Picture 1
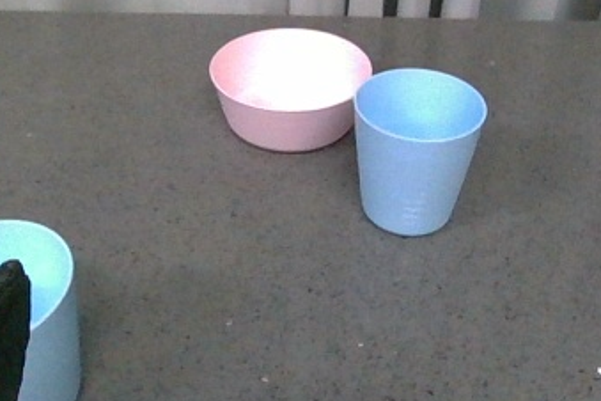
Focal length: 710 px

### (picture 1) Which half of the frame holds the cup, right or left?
right

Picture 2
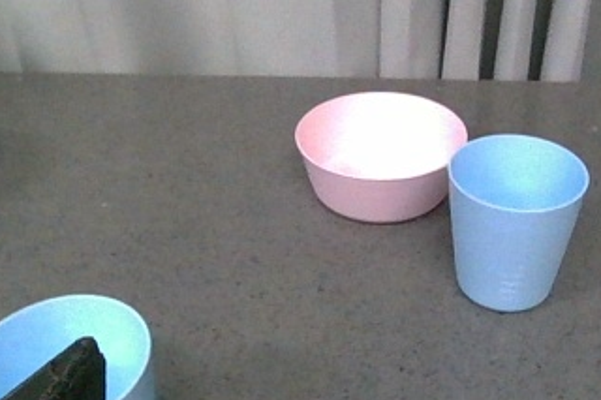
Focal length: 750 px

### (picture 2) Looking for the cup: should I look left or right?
right

